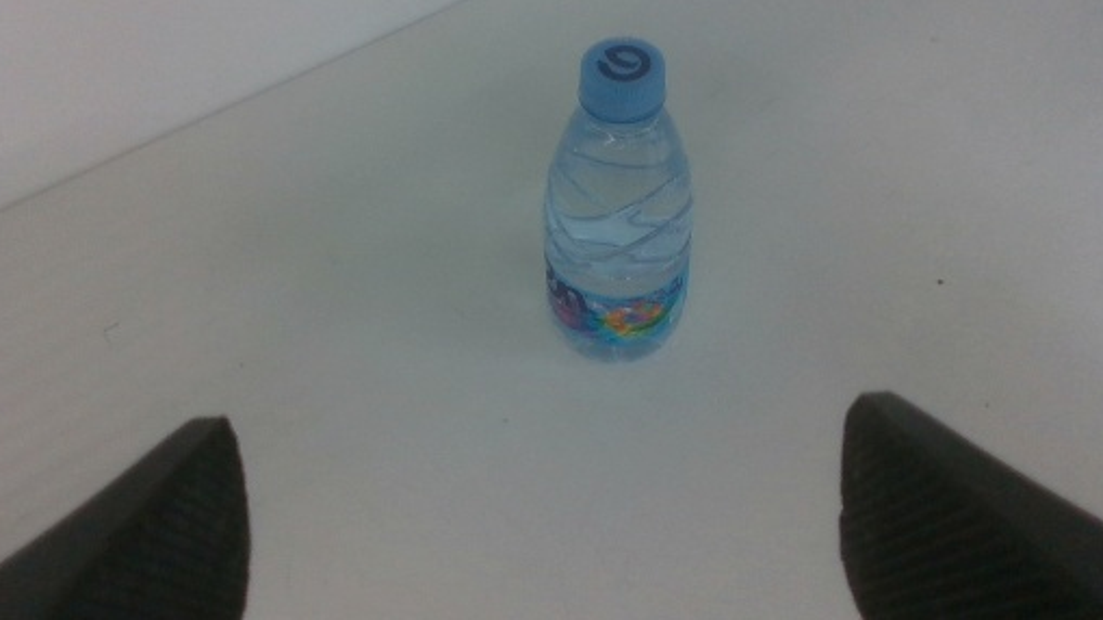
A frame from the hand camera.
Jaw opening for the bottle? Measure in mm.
61 mm.
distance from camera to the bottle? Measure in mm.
378 mm.
